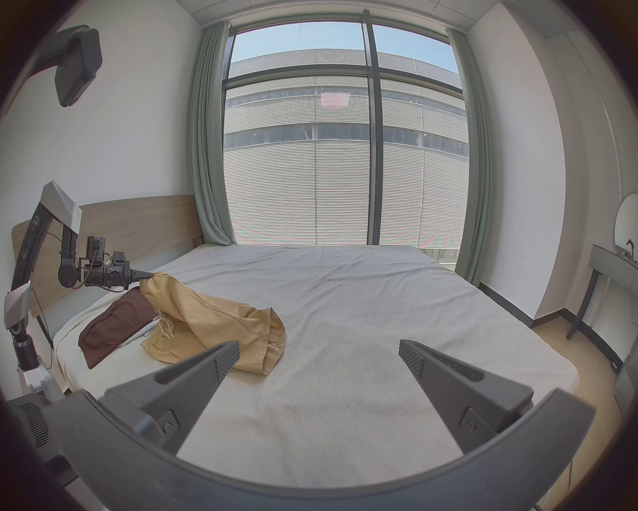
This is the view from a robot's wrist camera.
[request] I want to know how far point (457, 264) is from point (433, 243). Report lengths in feet. A rough figure will do. Tell me briefly.
[reply] About 1 foot.
[request] Distance of point (379, 365) from the lens in feet? A rough figure will do. Answer in a sentence.
[reply] It's 1 foot away.
[request] Please tell me the depth of point (278, 219) as seen from the camera. Report lengths in feet. A rough figure will do. Tell me briefly.
[reply] Somewhere near 5 feet.
[request] What's the distance to point (339, 200) from the camera position in feet? A rough figure will do. Tell me briefly.
[reply] 5 feet or so.
[request] camera to point (433, 243) distance pls
Report lengths in feet. A rough figure will do. Tell me briefly.
[reply] Estimated at 5 feet.
[request] Compare the depth of point (285, 390) and point (456, 338); which is closer to the camera? Tell me briefly.
[reply] Point (285, 390).
[request] What's the range from the camera to point (457, 264) in feet? A rough figure will do. Tell me briefly.
[reply] 5 feet, roughly.
